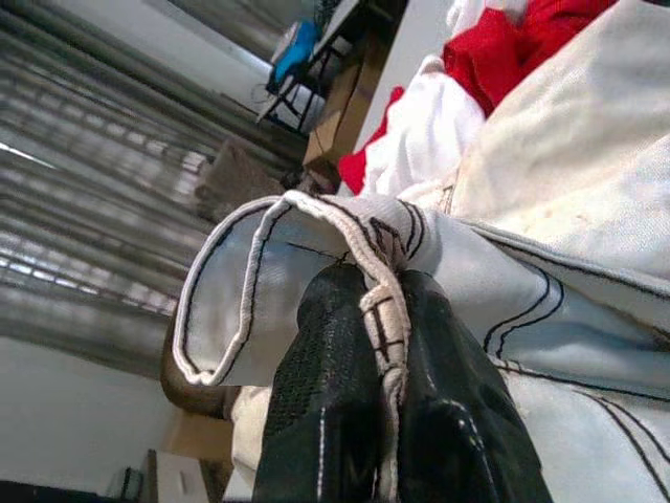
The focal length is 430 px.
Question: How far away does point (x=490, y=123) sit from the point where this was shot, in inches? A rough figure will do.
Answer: 8 inches

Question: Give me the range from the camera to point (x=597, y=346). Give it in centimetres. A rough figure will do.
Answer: 12 centimetres

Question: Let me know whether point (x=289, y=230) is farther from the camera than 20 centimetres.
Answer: no

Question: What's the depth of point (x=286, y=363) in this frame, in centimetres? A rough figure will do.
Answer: 7 centimetres

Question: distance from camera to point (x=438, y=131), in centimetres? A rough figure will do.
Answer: 32 centimetres

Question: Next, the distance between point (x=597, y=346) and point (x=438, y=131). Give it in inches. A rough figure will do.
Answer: 9 inches

